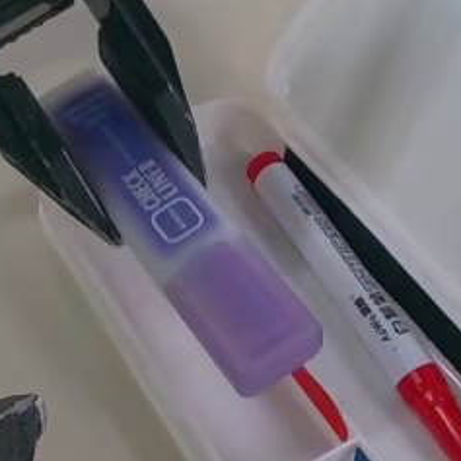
Query: The arm must reach the black strip, starting from the purple marker at (249, 319); which direction across the image is that, left or right?
Result: right
Query: Suppose a half-photo thumbnail must exclude the black strip. Which half, left or right, should it show?
Result: left
Query: If the red marker at (413, 372) were turned to face toward the purple marker at (249, 319), which way would it face in the image, right or left?
Result: left
Query: Using the usual image convention with the origin at the top-left corner, which has a smaller row index: the red marker at (413, 372) or the black strip?
Result: the black strip
